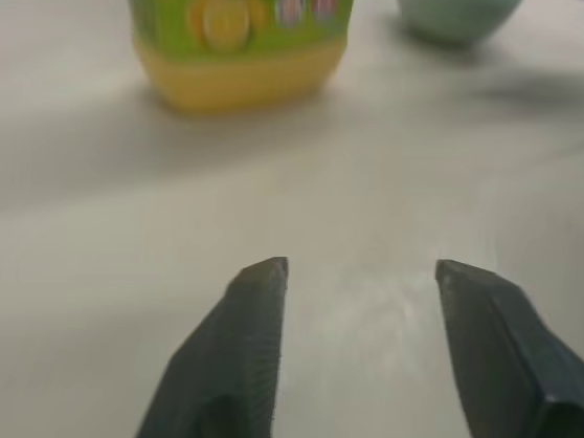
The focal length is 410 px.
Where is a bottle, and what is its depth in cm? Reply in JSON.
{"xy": [217, 52], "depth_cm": 20.9}
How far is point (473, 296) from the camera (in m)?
0.079
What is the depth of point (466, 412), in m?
0.078
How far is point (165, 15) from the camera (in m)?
0.187
